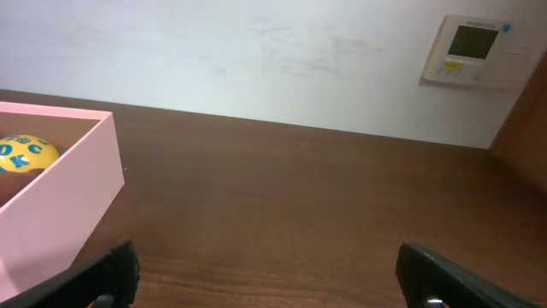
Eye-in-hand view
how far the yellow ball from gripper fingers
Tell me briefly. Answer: It measures 32.1 cm.
